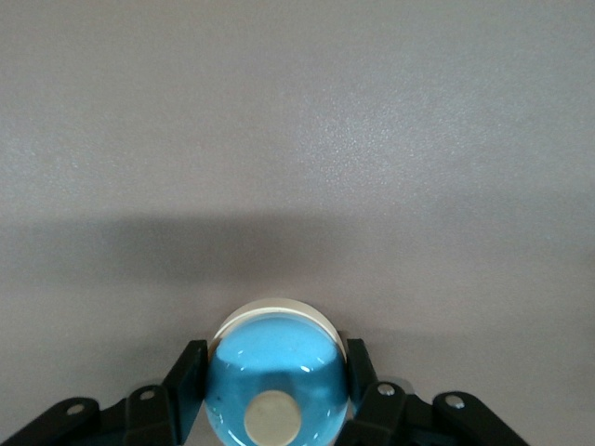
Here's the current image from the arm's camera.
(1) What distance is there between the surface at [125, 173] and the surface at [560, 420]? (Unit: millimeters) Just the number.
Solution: 228
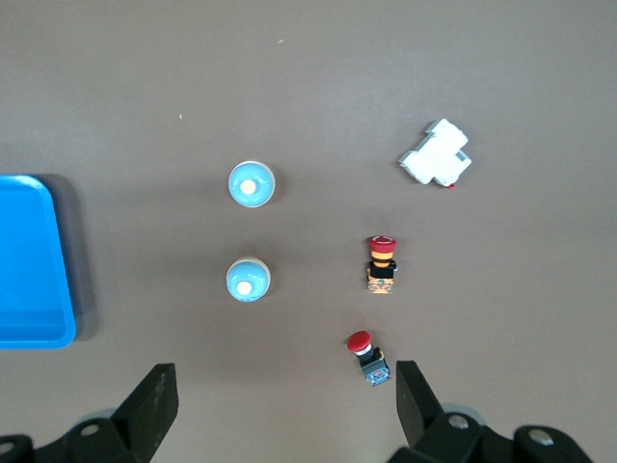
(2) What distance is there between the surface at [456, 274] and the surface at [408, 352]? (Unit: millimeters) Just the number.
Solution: 144
